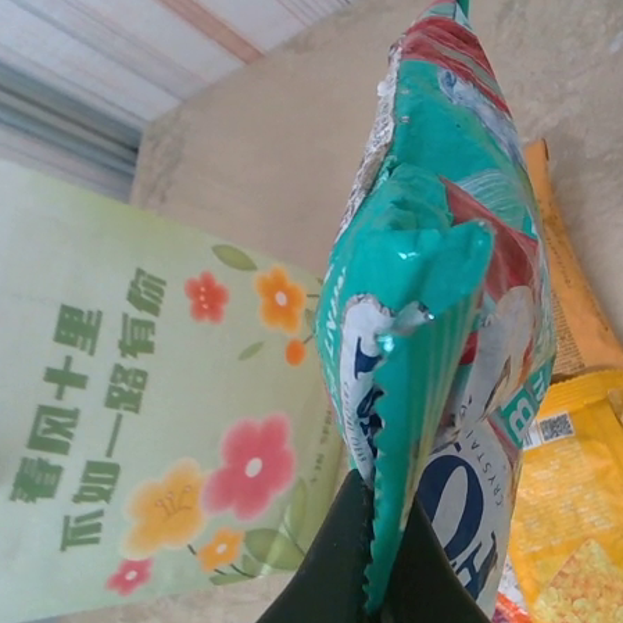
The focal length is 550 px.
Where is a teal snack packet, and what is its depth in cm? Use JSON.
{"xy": [436, 333], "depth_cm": 6.1}
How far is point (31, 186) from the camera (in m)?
0.232
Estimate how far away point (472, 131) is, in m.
0.103
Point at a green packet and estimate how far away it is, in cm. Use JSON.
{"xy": [138, 444], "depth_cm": 26.7}
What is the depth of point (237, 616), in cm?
43.8
